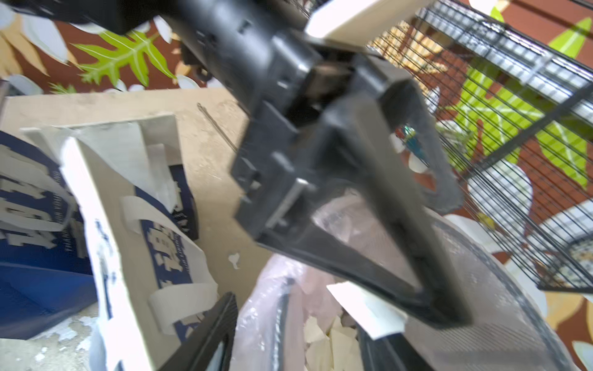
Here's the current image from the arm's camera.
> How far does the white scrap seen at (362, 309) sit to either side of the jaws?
Right by 27 millimetres.
